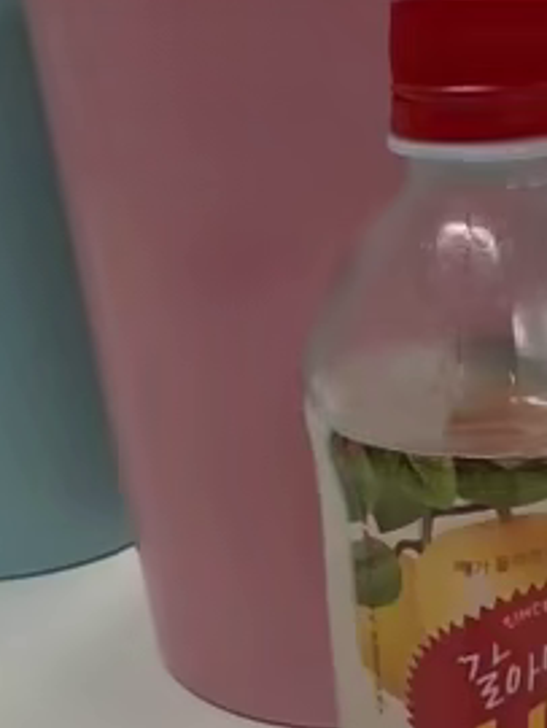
| camera range to the spot at (x=338, y=244) | 260 millimeters |
| bottle (x, y) | (x=486, y=519) |
